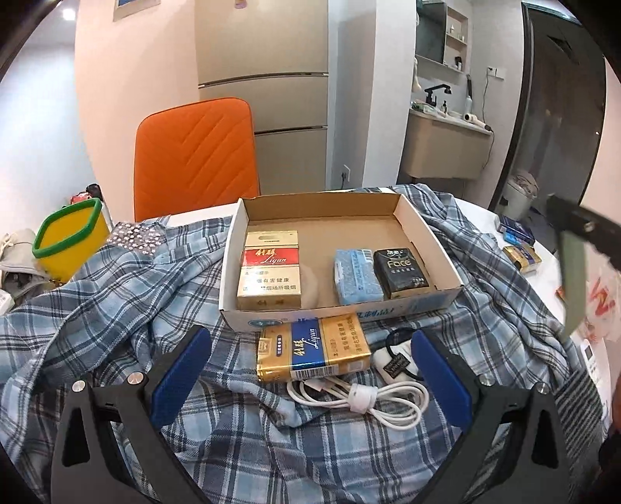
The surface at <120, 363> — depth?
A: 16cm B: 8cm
A: 16cm
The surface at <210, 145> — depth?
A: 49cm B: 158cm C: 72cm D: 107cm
A: 49cm
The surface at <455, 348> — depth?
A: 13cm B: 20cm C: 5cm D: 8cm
B: 20cm
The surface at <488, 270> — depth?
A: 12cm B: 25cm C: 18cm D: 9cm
B: 25cm
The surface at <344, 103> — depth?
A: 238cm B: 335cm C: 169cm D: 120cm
D: 120cm
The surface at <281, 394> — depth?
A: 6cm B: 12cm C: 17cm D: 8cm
C: 17cm
